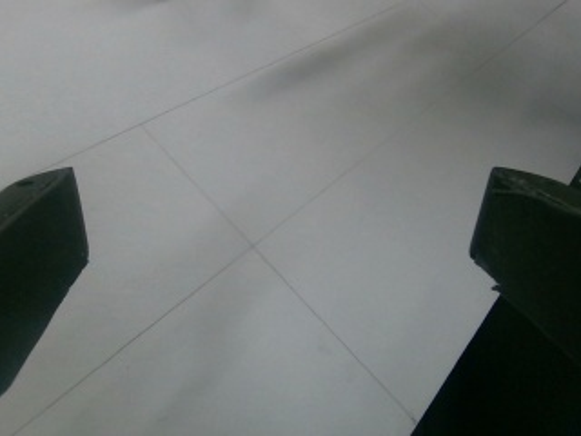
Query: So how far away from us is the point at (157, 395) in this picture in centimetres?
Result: 14.9 cm.
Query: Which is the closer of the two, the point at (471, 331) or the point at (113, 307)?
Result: The point at (113, 307).
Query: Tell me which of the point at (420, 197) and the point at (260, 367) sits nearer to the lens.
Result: The point at (260, 367).
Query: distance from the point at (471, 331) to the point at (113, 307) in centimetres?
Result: 17.6 cm.
